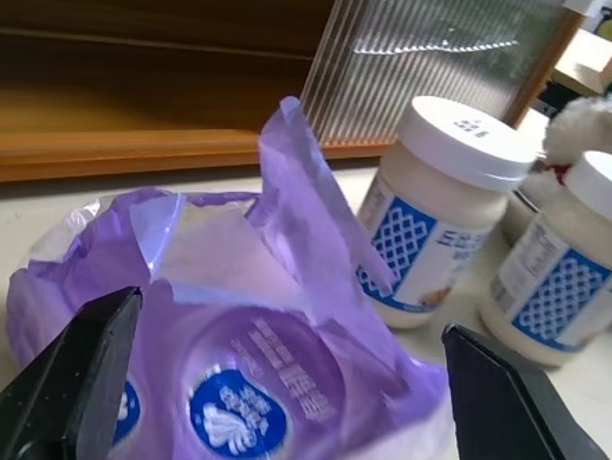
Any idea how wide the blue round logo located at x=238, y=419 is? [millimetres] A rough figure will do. ~25 mm
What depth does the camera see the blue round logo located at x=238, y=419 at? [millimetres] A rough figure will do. ~144 mm
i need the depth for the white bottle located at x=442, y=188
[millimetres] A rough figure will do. ~218 mm
